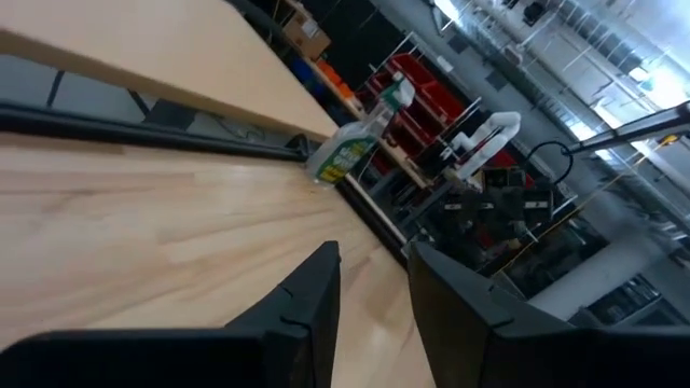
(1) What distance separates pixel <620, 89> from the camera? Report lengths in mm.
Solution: Its depth is about 3594 millimetres.
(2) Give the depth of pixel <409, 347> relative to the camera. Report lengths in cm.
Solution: About 54.1 centimetres from the camera.
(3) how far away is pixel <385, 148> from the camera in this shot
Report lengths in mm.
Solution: That's 2955 millimetres.
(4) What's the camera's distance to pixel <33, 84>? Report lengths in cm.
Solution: It's 33.4 centimetres away.
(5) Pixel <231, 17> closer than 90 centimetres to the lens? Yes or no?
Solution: No.
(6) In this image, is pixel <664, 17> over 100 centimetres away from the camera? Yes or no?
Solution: Yes.
